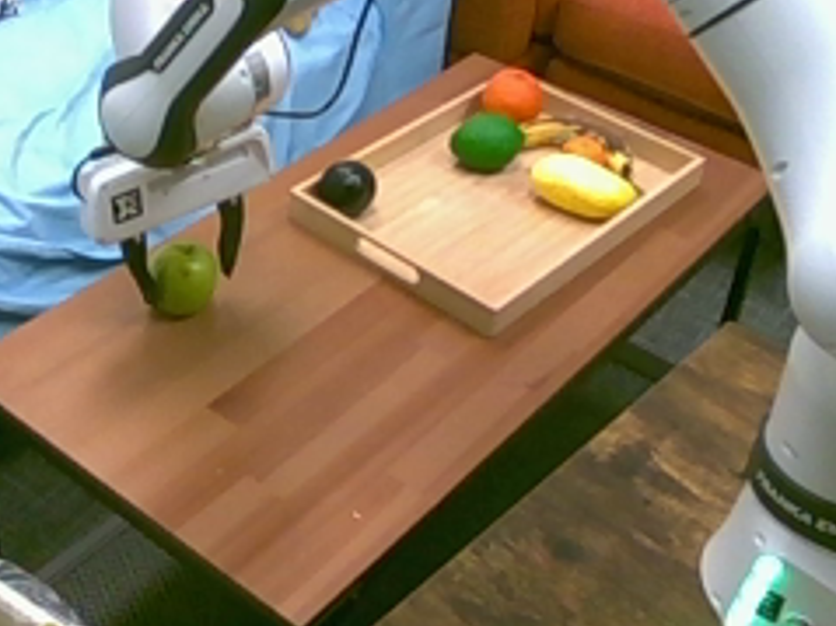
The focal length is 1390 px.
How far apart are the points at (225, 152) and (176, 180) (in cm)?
5.6
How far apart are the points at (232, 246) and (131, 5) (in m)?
0.303
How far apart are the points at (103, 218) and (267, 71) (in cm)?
22.8
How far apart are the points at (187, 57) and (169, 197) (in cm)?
27.1
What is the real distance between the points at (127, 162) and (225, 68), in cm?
25.5
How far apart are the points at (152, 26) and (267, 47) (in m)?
0.107
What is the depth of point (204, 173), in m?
1.343
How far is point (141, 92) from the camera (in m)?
1.125
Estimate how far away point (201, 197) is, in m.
1.352
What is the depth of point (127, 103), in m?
1.135
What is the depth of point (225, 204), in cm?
138.1
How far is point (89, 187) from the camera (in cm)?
129.4
